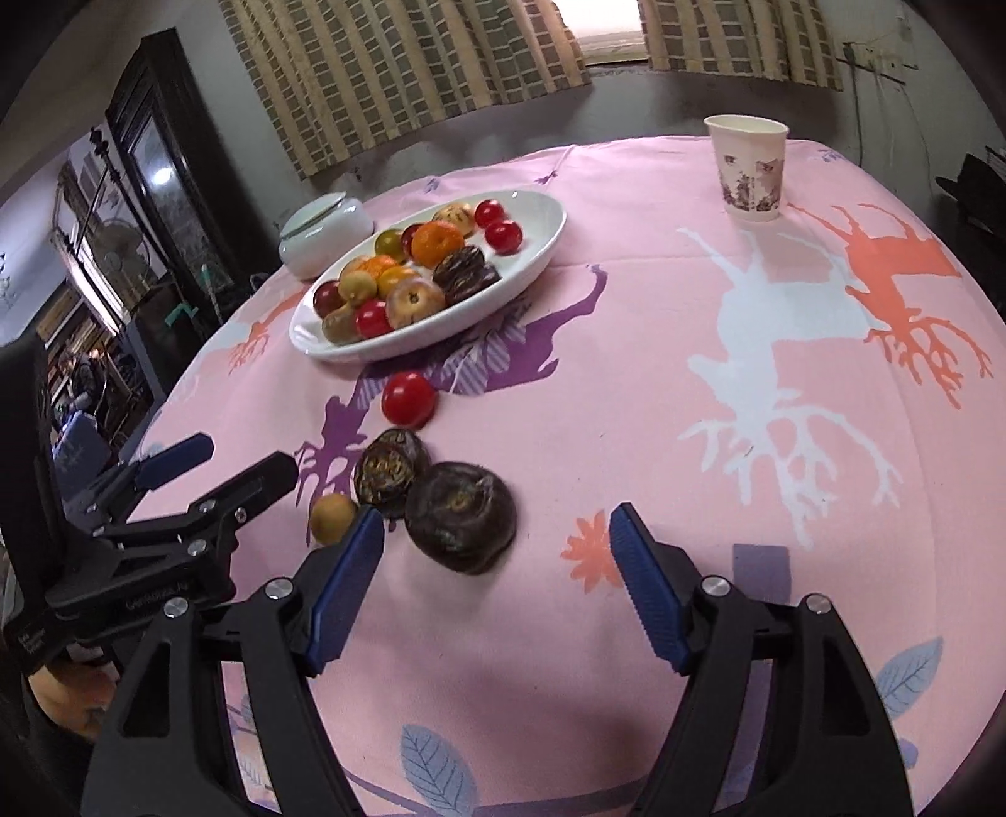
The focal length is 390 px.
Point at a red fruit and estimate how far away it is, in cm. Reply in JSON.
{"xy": [409, 398], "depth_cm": 20.1}
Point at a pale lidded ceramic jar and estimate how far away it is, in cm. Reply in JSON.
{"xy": [324, 233], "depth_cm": 41.9}
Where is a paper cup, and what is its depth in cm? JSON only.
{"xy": [749, 167], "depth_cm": 20.5}
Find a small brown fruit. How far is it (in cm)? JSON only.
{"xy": [332, 519], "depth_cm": 16.7}
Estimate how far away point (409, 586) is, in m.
0.152
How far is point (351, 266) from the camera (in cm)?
31.6
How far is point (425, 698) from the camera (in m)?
0.117
